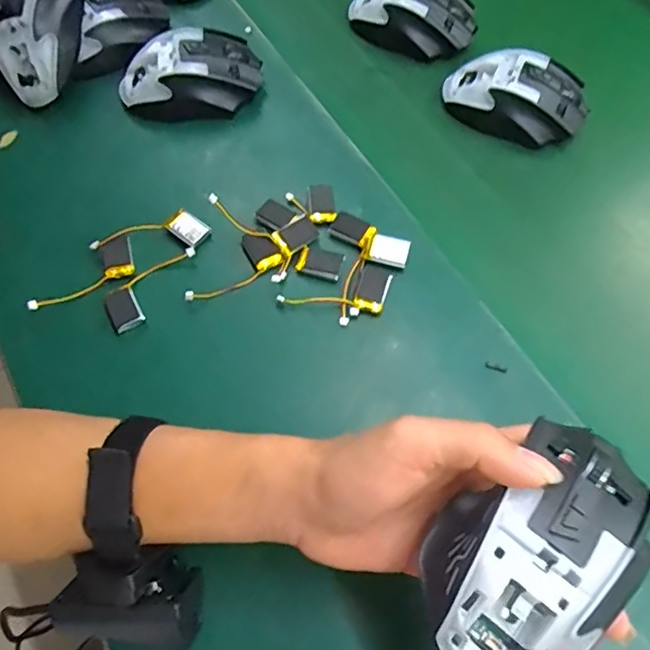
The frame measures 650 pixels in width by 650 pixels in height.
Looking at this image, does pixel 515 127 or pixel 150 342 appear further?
pixel 515 127

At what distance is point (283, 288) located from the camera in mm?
395

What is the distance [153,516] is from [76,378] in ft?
0.517

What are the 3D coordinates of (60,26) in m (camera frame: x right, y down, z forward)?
(-0.212, -0.239, 0.444)

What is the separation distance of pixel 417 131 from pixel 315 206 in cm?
13.4

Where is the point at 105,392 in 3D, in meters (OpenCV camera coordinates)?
(-0.152, 0.046, 0.382)

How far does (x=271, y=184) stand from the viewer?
42.9 cm

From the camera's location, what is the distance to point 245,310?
1.276ft

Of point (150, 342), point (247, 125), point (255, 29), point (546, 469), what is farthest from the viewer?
point (255, 29)

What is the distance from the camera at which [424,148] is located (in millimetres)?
471

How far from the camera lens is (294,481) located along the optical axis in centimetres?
24.5

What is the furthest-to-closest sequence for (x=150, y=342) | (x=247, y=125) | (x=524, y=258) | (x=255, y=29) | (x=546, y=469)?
1. (x=255, y=29)
2. (x=247, y=125)
3. (x=524, y=258)
4. (x=150, y=342)
5. (x=546, y=469)

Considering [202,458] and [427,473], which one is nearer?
[427,473]

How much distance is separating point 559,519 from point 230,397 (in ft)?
0.753

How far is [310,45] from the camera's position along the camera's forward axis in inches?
20.64

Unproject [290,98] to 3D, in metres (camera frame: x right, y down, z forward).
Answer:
(-0.029, -0.193, 0.471)

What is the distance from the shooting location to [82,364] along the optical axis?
37.8 centimetres

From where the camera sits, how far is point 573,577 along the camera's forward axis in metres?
0.212

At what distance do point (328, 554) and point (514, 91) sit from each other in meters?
0.381

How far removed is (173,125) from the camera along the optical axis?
45.8 cm

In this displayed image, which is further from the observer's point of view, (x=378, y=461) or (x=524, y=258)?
(x=524, y=258)

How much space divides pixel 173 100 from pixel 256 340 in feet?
0.714

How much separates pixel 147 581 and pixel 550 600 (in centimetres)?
18.2
